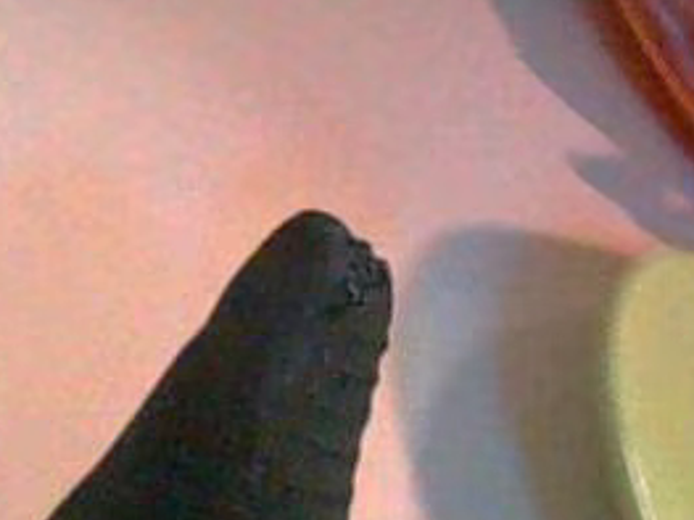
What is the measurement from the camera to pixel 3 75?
172 mm

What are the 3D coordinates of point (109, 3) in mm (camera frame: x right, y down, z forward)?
(-42, -46, 201)

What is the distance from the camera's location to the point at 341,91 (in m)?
0.227

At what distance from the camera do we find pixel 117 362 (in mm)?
146

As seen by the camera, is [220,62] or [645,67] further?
[645,67]

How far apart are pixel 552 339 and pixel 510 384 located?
0.022 metres

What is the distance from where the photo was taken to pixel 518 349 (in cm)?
19.8

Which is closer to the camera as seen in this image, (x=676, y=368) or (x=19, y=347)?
(x=19, y=347)

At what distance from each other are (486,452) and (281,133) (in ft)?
0.233

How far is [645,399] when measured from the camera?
0.175m

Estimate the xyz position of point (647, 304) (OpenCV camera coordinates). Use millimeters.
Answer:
(56, 9, 196)

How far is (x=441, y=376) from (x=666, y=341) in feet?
0.150

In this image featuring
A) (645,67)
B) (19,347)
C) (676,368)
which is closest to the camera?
(19,347)

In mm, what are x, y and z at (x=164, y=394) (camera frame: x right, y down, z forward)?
(-12, 9, 77)

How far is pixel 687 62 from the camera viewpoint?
1.120ft

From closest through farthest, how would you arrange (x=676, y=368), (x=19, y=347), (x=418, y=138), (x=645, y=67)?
(x=19, y=347) < (x=676, y=368) < (x=418, y=138) < (x=645, y=67)

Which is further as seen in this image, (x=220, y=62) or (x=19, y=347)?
(x=220, y=62)

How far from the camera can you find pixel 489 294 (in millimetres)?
205

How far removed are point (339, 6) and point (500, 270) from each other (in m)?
0.080

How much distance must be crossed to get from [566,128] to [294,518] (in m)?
0.221

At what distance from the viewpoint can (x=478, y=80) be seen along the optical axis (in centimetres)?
27.0

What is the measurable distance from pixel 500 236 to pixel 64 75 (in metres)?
0.091

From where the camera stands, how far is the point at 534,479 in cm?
17.5
